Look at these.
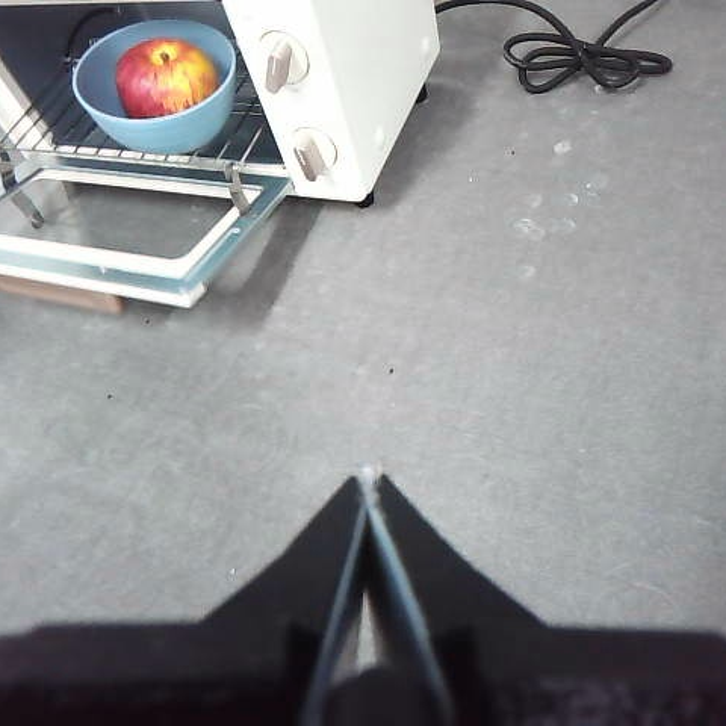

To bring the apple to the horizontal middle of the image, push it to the right.
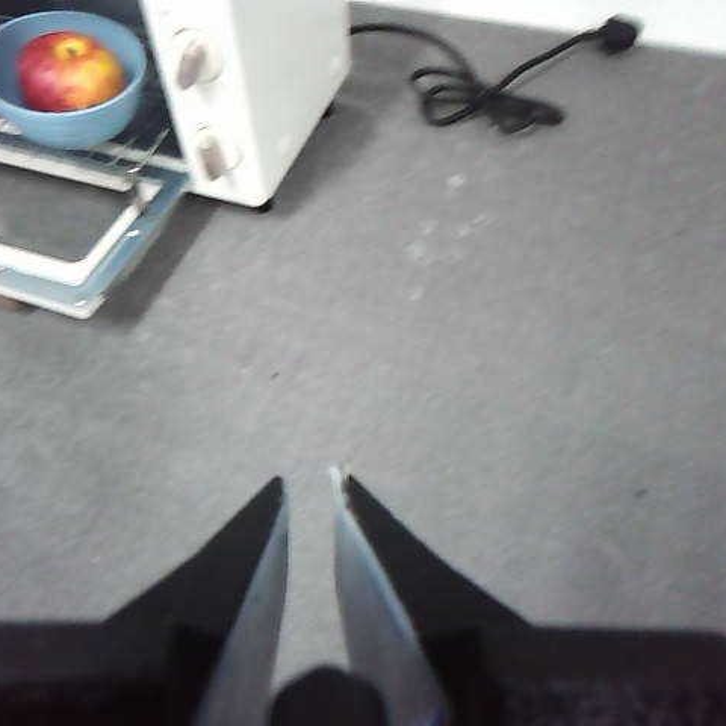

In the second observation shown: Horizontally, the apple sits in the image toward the left.
